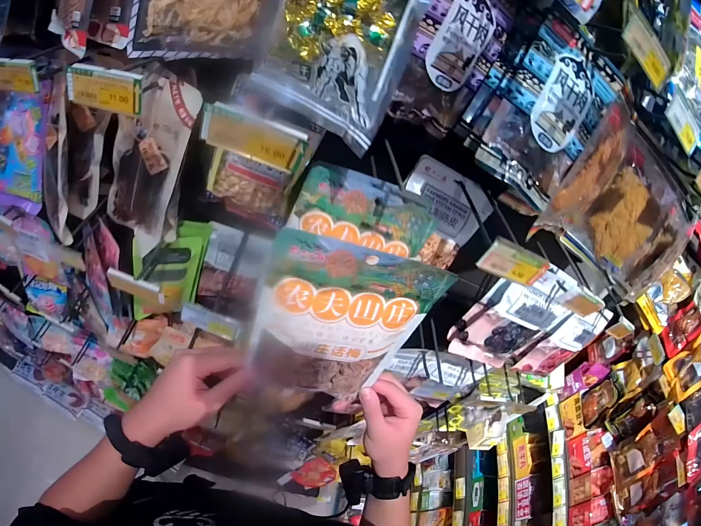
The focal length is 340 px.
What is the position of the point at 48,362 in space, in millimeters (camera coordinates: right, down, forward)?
(-1149, 435, 892)

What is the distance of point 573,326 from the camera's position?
21.17 inches

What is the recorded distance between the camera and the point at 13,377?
2.940ft

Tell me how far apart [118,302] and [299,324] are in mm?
458

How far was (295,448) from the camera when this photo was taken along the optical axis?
966 mm

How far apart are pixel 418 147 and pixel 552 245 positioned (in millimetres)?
290

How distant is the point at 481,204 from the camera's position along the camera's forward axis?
1.783ft

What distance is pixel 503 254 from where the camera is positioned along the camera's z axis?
330mm

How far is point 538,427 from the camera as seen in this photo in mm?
984

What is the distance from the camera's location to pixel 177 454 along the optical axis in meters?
0.335

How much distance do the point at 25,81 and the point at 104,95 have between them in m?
0.129

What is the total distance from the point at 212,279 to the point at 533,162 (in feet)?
2.099

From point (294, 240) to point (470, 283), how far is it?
1.978ft

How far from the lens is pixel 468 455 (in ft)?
3.964

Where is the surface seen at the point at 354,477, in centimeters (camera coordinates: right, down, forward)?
(2.4, 29.5, 40.1)

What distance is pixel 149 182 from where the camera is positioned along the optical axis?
1.277 ft

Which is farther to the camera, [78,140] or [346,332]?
[78,140]

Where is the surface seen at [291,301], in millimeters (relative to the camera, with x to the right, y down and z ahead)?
(-49, 33, 284)

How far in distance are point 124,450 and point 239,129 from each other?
0.358m

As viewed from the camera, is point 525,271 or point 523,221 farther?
point 523,221
